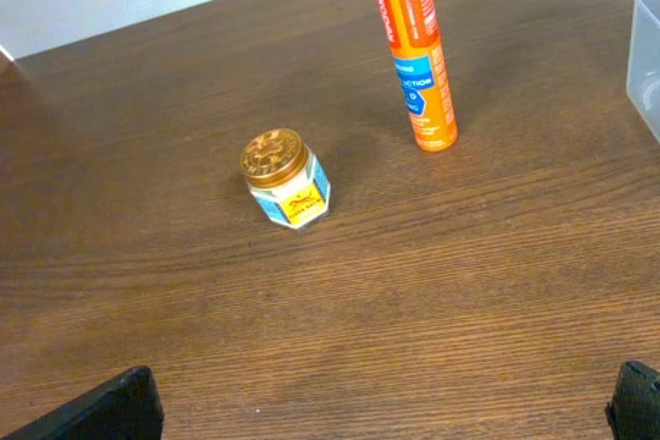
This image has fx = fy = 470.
The distance from the camera to the container @ x=281, y=168 is 26 cm.
To fit around the container @ x=281, y=168, the fingers should spread 4 cm.
